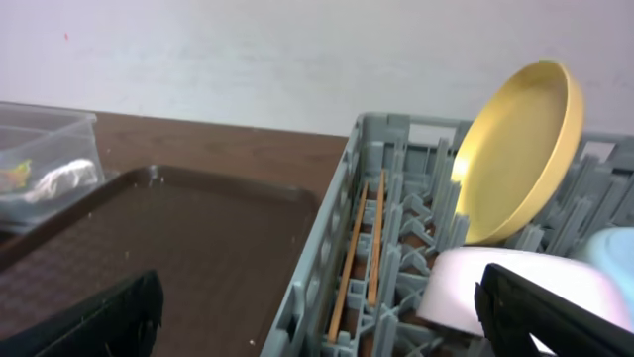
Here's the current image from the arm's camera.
(1) fingertips—the yellow plate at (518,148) distance in centimetres? Use a full sentence.
Solution: Right now, the yellow plate is 29.9 cm from the gripper tips.
(2) Align with the chopstick at (333,331): left or right? Use a full sentence.
Solution: The chopstick at (333,331) is positioned to the gripper's right.
(3) How far is it, along the gripper's heading, from the fingertips to the chopstick at (333,331) in centimetres? Use a full sentence.
Solution: The approach depth from the fingertips to the chopstick at (333,331) is about 10.5 cm.
